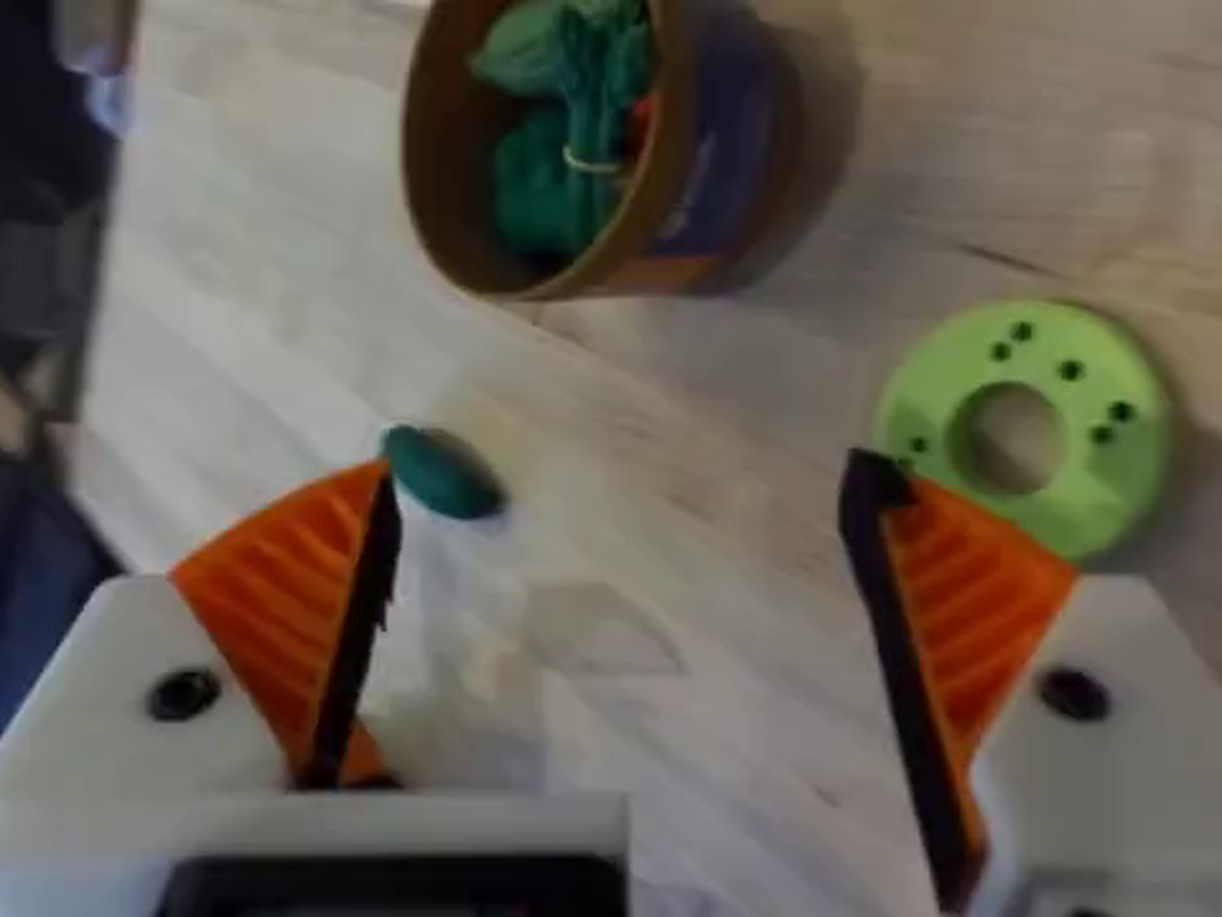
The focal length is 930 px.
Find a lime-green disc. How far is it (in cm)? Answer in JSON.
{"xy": [1042, 345], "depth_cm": 28.4}
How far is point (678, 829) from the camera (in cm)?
41.7
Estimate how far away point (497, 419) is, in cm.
48.8
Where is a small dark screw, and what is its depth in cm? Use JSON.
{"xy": [1070, 691], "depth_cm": 15.5}
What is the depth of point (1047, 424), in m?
0.300
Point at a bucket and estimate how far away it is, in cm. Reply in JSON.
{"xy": [709, 174], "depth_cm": 30.9}
